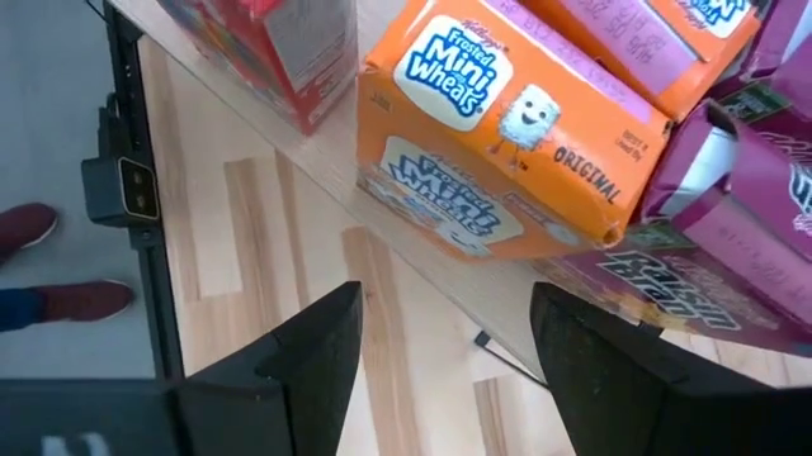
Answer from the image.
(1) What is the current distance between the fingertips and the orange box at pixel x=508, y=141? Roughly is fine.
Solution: 4 centimetres
